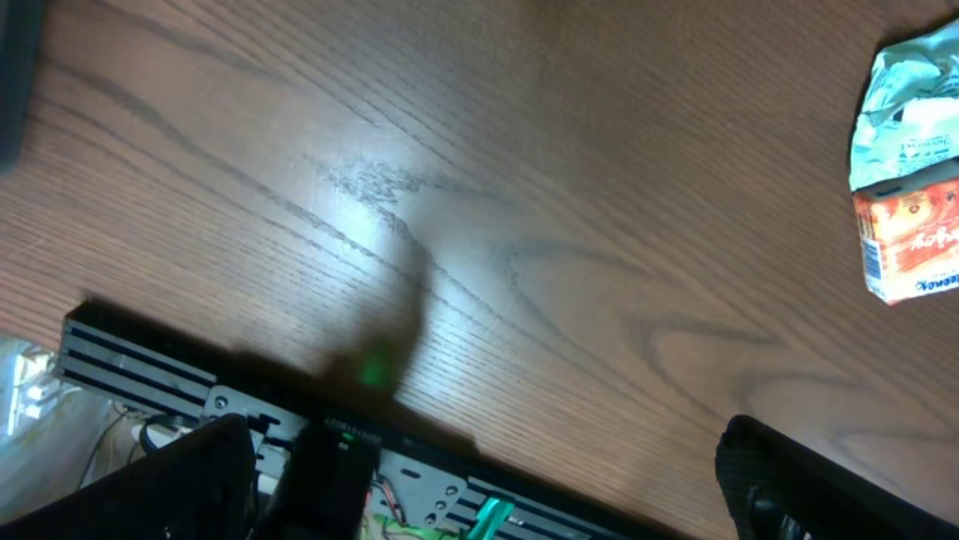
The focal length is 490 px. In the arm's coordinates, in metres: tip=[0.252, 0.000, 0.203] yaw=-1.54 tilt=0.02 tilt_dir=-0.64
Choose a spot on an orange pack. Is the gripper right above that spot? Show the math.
Orange pack: at (907, 207)
Spot straight below the gripper: (478, 171)
Error right in the image ~ 0.243 m
Error up in the image ~ -0.010 m
Image right, in the arm's axes = (cos(yaw), sin(yaw)) = (cos(-1.54), sin(-1.54)) = (0.031, -1.000)
Image up, in the arm's axes = (-sin(yaw), cos(yaw)) = (1.000, 0.031)
Move = error right * image right + error up * image up = 0.243 * (0.031, -1.000) + (-0.010) * (1.000, 0.031) = (-0.002, -0.243) m
Goal = tip + move = (0.252, 0.000) + (-0.002, -0.243) = (0.250, -0.243) m
Length of the move = sqrt((-0.002)**2 + (-0.243)**2) = 0.243 m
Lined up (within 0.02 m)? 0.243 >= 0.02, so no
